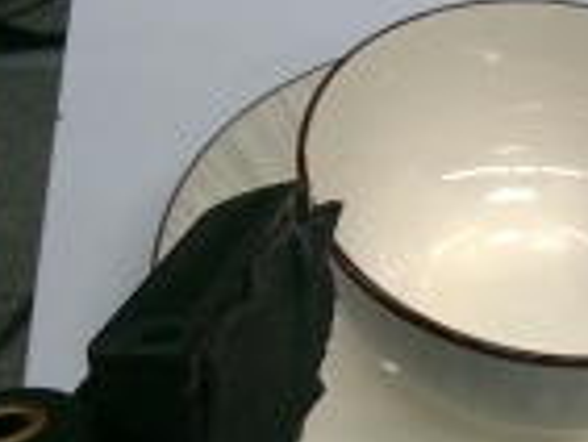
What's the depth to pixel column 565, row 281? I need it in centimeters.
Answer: Around 25.1 centimeters
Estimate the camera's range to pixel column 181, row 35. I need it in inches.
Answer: Around 13.8 inches
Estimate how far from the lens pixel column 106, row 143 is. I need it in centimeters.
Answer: Around 31.4 centimeters
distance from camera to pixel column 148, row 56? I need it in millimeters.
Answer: Around 344 millimeters
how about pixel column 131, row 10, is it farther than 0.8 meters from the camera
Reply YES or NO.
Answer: NO
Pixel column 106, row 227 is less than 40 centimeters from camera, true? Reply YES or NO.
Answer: YES
